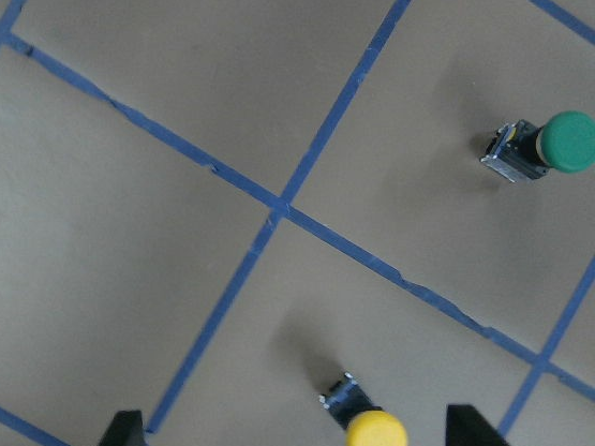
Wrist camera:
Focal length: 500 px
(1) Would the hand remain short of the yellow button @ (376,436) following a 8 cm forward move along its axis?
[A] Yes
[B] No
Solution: [A]
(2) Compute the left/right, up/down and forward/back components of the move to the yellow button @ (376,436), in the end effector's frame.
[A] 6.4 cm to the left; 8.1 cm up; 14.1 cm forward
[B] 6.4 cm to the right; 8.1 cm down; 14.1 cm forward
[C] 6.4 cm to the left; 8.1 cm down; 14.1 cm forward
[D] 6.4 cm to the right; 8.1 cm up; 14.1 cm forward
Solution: [B]
